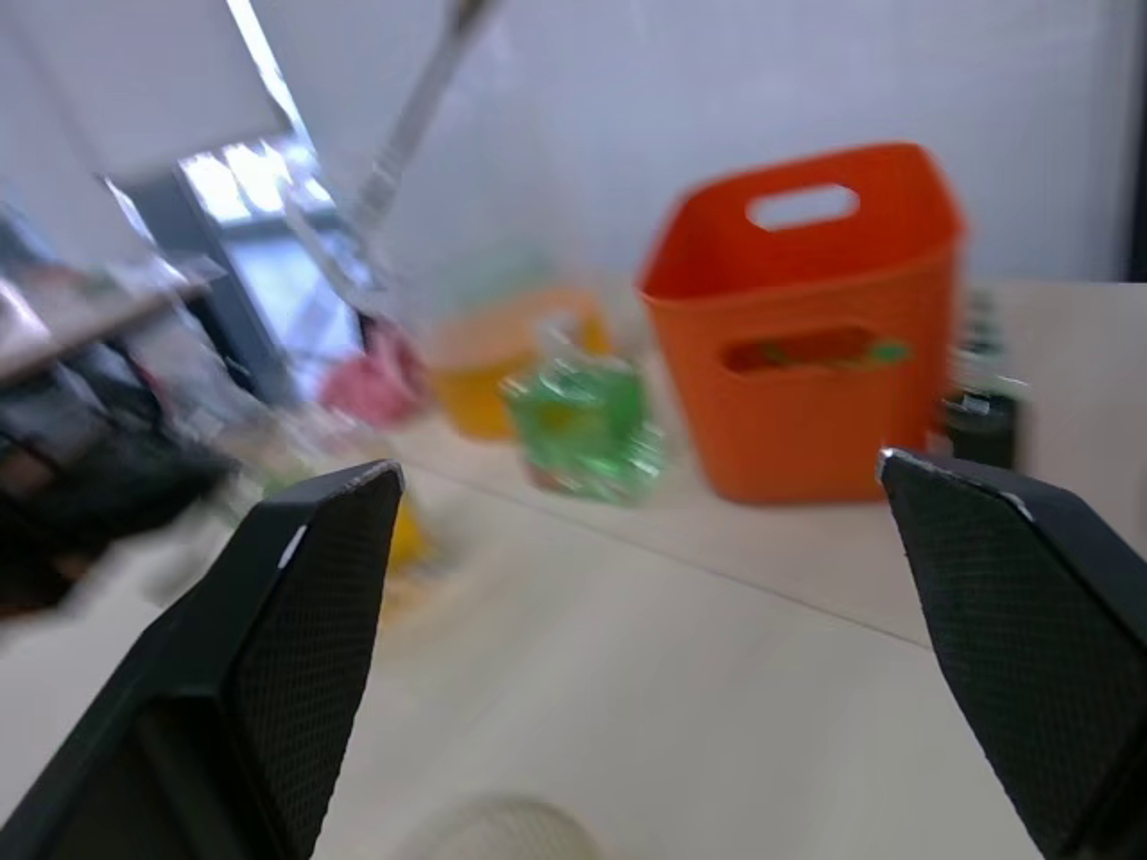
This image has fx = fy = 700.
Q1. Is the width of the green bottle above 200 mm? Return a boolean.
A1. False

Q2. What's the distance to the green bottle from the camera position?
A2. 477 mm

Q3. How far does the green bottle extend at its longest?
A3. 138 mm

